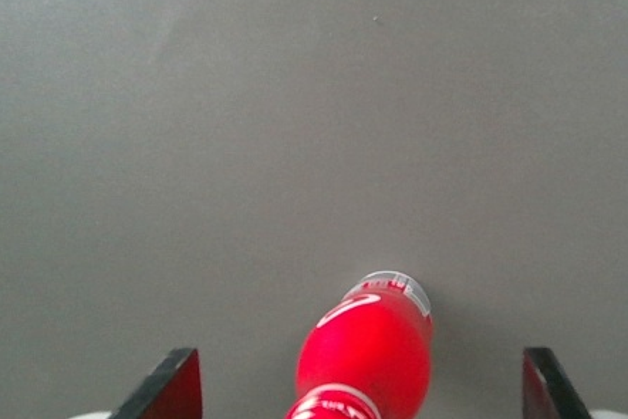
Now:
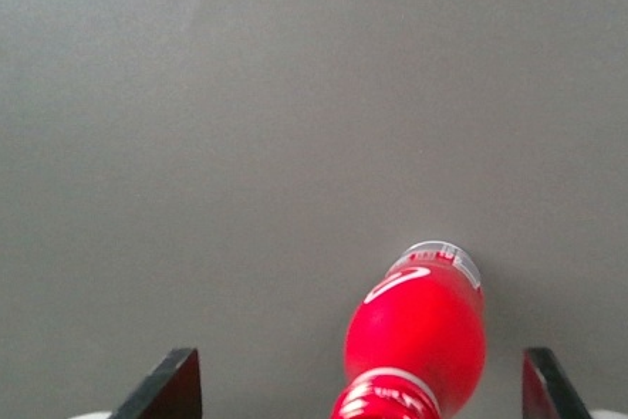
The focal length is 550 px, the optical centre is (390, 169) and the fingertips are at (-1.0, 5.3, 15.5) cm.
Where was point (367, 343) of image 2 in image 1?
[317, 362]
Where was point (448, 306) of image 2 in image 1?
[395, 330]
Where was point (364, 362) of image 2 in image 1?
[314, 379]
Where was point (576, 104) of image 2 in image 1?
[522, 143]
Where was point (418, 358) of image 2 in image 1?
[364, 376]
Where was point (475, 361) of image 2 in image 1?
[419, 382]
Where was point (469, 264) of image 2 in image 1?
[420, 293]
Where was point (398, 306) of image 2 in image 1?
[348, 328]
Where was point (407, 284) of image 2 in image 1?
[357, 309]
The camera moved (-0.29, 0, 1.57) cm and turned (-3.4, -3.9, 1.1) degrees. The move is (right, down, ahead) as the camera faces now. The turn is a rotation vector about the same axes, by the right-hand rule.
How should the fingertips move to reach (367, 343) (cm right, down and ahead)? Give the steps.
Same point in image 1: (317, 362)
Lens distortion: small
Without the rotation = (317, 362) rotated by (3.4, 3.9, -1.1) degrees = (359, 326)
Shift in y = 326 - 343 = -17 px
Pixels from centre = 326 - 169 = 157 px
Depth = (focal length * move down - pixels from centre * move ahead) / shift = (550 * 0 - 157 * 1.57) / (-17) = (0 - 246.49) / (-17) = -246.49 / (-17) = 14.5 cm
Right of the camera = (x - centre x) * depth / focal length = (367 - 390) * 14.5 / 550 = -0.6 cm
Down from the camera = (y - centre y) * depth / focal length = (343 - 169) * 14.5 / 550 = 4.6 cm
Offset = (right, down, depth) - fingertips = (-0.6, 4.6, 14.5) - (-1.0, 5.3, 15.5) = (0.4, -0.7, -1.0) cm
Would the fingertips close on that exact spot? yes
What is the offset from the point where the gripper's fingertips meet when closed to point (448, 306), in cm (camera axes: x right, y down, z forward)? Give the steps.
Same point in image 1: (395, 330)
Lens distortion: small
Without the rotation = (395, 330) rotated by (3.4, 3.9, -1.1) degrees = (435, 295)
Shift in x = 435 - 448 = -13 px
Pixels from centre = 435 - 390 = 45 px
Depth = (focal length * move right - pixels from centre * move ahead) / shift = (550 * (-0.29) - 45 * 1.57) / (-13) = (-159.5 - 70.65) / (-13) = -230.15 / (-13) = 17.7 cm
Right of the camera = (x - centre x) * depth / focal length = (448 - 390) * 17.7 / 550 = 1.9 cm
Down from the camera = (y - centre y) * depth / focal length = (306 - 169) * 17.7 / 550 = 4.4 cm
Offset = (right, down, depth) - fingertips = (1.9, 4.4, 17.7) - (-1.0, 5.3, 15.5) = (2.9, -0.9, 2.2) cm
Would the fingertips close on that exact spot? no
